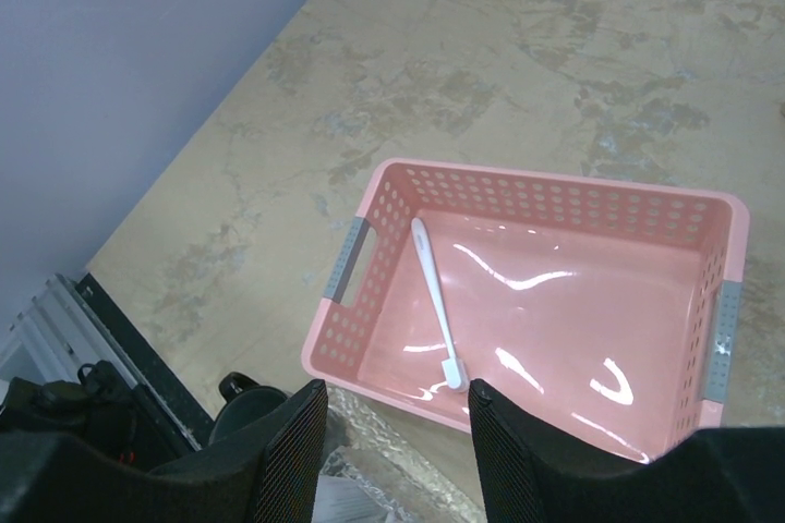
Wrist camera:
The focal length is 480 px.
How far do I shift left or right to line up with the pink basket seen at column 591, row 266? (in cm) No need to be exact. Approximately 17 centimeters to the right.
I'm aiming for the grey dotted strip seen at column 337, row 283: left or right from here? I'm going with left.
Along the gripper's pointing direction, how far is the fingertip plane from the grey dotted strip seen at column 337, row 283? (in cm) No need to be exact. Approximately 21 centimeters.
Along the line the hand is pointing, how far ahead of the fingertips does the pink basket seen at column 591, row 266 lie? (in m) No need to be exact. Roughly 0.23 meters ahead of the tips.
